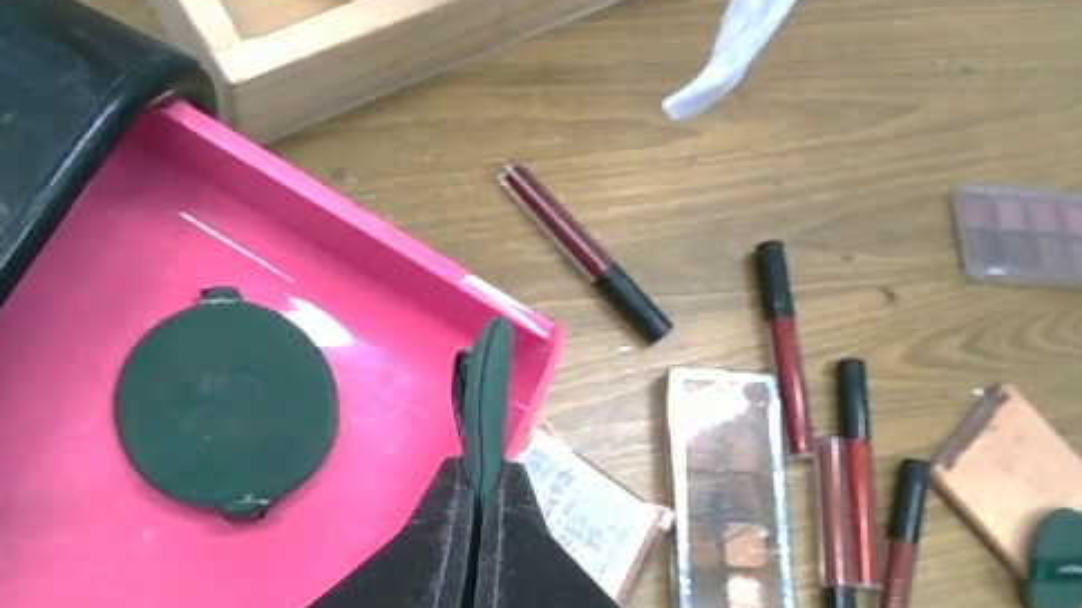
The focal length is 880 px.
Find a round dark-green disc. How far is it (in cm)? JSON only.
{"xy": [229, 407], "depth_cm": 21.0}
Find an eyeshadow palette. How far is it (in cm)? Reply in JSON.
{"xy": [1022, 235], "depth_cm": 45.2}
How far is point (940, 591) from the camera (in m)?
0.391
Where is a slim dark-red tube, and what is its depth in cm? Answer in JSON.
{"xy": [783, 329], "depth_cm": 39.8}
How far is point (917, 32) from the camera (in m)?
0.485
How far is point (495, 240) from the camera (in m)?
0.390
